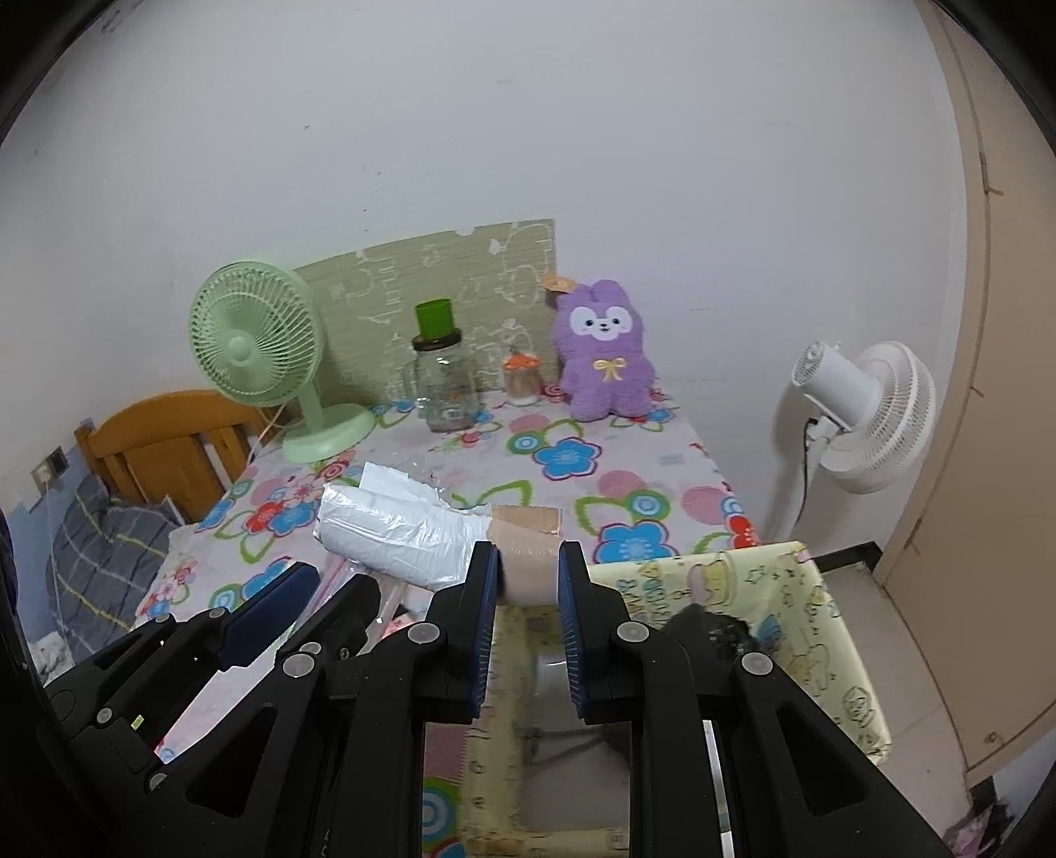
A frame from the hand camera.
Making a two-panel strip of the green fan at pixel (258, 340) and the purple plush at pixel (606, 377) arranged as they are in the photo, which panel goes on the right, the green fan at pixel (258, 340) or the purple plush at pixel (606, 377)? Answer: The purple plush.
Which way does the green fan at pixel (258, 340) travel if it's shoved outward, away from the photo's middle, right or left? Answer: Left.
